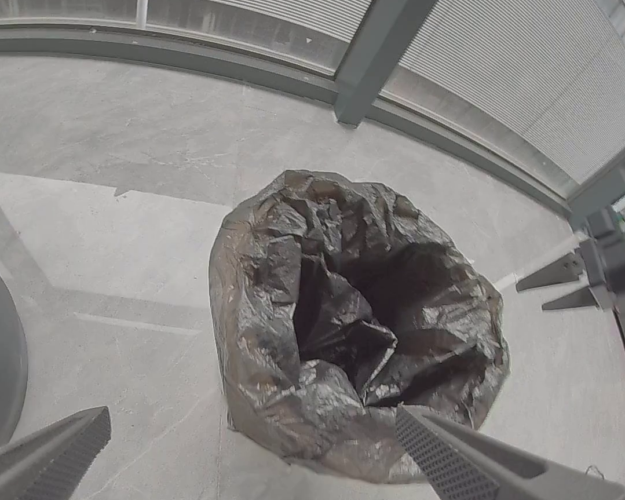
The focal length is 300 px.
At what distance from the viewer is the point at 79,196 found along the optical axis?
384 mm

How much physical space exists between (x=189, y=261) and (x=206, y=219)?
8.5cm

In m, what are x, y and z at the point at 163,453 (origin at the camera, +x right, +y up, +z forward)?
(-0.165, -0.241, 0.276)

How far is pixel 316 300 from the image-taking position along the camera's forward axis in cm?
23.7

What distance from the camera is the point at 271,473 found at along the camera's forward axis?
1.052 feet

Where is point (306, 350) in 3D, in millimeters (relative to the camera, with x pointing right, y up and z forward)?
(-4, -94, 273)

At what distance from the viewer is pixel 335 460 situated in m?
0.14

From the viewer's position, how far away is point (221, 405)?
0.34m

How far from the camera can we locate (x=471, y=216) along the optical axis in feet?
2.84

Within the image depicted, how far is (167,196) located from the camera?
458 millimetres

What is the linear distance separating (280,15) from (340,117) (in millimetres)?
318

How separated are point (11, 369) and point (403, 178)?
34.43 inches

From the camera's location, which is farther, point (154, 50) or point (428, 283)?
point (154, 50)

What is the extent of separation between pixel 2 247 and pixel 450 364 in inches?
22.32

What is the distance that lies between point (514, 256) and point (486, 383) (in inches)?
33.64

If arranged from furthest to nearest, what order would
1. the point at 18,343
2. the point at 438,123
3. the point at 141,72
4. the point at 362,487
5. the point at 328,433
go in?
the point at 438,123
the point at 141,72
the point at 362,487
the point at 18,343
the point at 328,433

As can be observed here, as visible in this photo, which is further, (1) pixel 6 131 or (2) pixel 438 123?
(2) pixel 438 123

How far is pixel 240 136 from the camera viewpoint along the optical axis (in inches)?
24.25

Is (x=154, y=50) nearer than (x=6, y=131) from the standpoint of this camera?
No

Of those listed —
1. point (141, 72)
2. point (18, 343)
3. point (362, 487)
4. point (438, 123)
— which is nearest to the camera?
point (18, 343)

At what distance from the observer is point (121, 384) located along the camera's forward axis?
0.29 metres

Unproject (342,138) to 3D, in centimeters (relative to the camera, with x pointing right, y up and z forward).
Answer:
(8.5, 29.4, 78.0)

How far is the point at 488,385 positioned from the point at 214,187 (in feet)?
1.59
